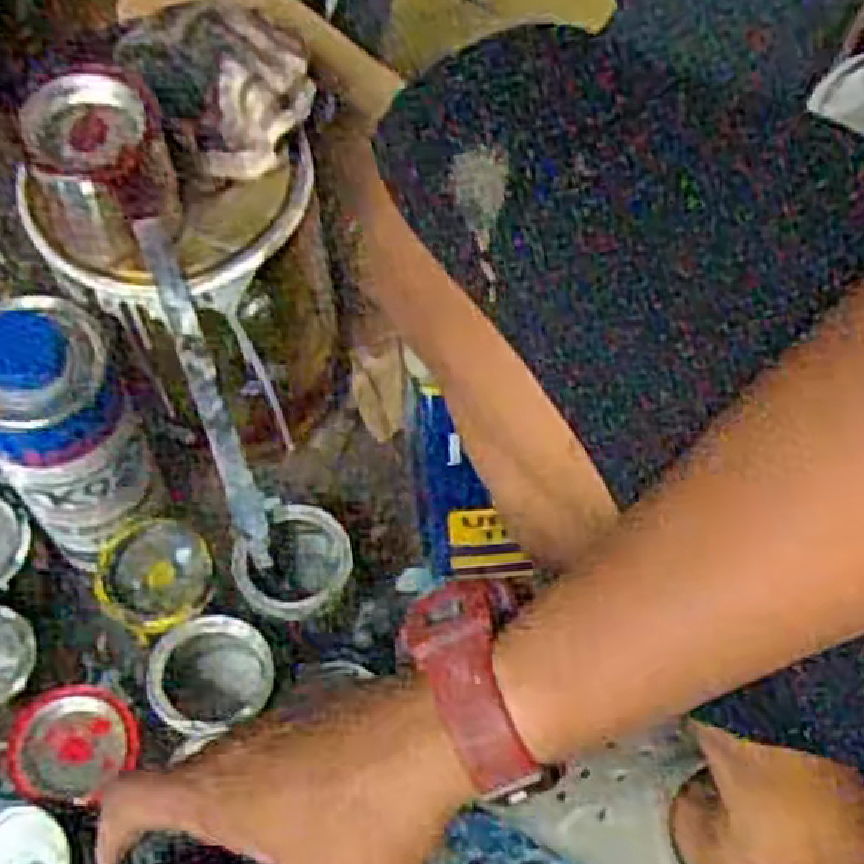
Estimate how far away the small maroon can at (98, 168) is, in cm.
61.6
